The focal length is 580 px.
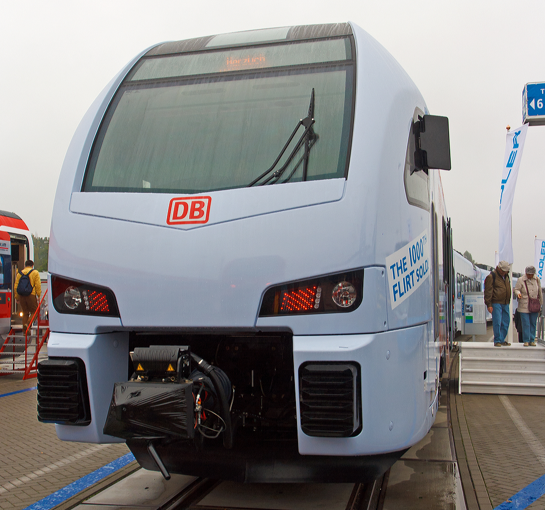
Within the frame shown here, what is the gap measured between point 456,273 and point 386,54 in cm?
1183

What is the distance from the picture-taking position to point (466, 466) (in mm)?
4975

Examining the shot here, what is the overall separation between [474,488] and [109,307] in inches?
121

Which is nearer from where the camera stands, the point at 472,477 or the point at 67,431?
the point at 67,431

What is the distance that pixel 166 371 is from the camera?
3.02m

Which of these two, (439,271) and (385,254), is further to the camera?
(439,271)

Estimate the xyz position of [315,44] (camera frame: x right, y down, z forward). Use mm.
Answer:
(281, -1367, 3767)

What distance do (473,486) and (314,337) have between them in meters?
2.41

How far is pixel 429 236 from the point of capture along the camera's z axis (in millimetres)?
4181

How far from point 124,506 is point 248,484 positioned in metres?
0.96

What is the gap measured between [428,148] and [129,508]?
3.13 meters

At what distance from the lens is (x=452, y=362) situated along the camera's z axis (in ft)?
43.9

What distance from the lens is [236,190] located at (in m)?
3.16

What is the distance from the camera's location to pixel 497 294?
31.7 ft

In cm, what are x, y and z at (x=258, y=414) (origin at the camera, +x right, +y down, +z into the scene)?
(-9, 96, 347)

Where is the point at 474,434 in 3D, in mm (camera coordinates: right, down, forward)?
(2175, 1934, 6219)

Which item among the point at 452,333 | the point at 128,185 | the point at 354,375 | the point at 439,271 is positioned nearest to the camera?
the point at 354,375

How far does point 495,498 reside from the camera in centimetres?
419

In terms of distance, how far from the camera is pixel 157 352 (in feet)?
10.0

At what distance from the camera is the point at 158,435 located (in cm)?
295

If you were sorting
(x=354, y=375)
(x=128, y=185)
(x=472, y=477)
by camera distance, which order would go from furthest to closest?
(x=472, y=477)
(x=128, y=185)
(x=354, y=375)

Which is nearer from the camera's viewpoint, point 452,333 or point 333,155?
point 333,155

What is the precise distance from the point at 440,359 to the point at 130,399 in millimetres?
3994
